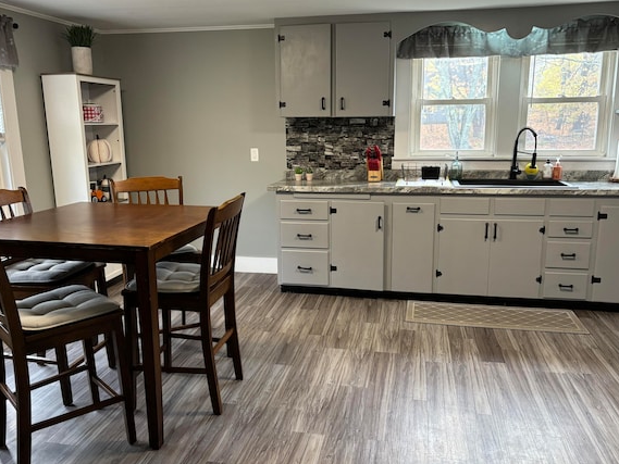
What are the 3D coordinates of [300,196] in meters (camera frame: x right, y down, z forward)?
(-0.06, -0.27, 3.76)

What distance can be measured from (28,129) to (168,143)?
3.71ft

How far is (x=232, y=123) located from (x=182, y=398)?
2.58 metres

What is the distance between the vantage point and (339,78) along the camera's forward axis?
378cm

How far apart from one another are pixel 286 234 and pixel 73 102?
6.18 feet

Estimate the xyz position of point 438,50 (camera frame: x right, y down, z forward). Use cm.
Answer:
(102, -142, 385)

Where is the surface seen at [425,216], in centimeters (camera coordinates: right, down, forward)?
(85, -11, 359)

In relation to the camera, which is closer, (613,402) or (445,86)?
(613,402)

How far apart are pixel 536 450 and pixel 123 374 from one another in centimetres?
172

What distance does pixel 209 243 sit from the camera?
206 cm

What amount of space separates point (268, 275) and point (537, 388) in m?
2.56

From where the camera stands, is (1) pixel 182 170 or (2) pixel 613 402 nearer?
(2) pixel 613 402

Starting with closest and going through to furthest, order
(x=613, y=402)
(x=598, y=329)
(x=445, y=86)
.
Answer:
(x=613, y=402), (x=598, y=329), (x=445, y=86)

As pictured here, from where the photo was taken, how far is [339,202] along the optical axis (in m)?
3.71

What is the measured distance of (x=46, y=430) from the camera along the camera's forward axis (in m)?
2.22

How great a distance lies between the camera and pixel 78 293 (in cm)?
216

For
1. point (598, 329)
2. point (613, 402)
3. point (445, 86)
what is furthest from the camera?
point (445, 86)

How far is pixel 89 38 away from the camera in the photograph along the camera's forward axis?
394 centimetres

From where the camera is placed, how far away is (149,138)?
450cm

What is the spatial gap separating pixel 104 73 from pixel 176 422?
3.39 metres

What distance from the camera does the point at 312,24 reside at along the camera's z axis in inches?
148

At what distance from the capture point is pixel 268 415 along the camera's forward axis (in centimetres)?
231

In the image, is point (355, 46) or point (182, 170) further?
point (182, 170)
